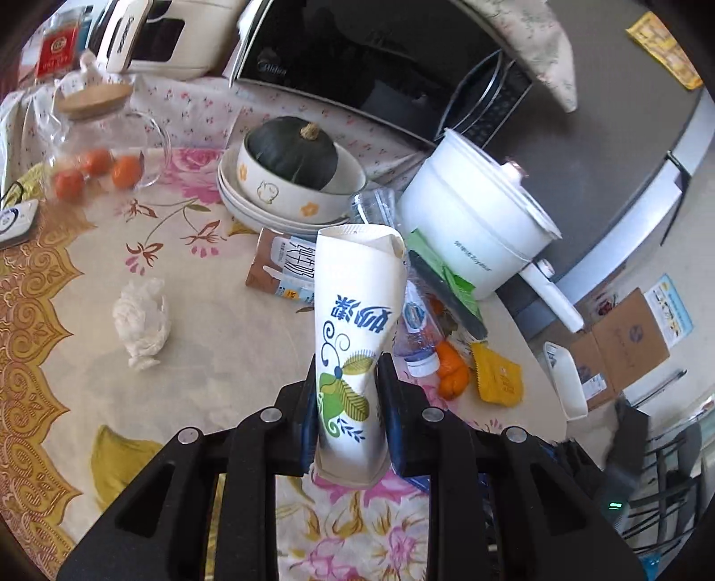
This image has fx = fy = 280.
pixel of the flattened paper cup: column 355, row 330
